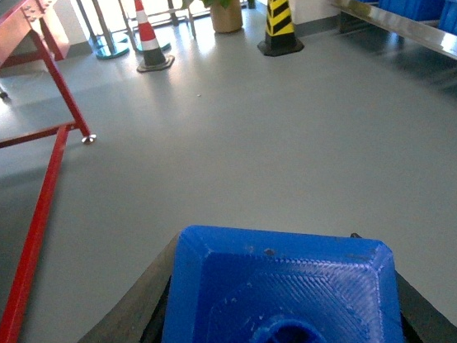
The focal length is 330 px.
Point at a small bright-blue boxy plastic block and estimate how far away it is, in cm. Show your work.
Position in the image: (249, 289)
Opposite edges: (170, 287), (396, 287)
Size in pixels = 396 − 170 = 226 px
Actual size ≈ 4.4 cm
Depth = focal length × actual size ÷ size in pixels = 330 × 4.4 ÷ 226 = 6.4 cm
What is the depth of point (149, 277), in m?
0.074
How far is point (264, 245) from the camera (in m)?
0.066
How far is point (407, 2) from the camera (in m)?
1.934
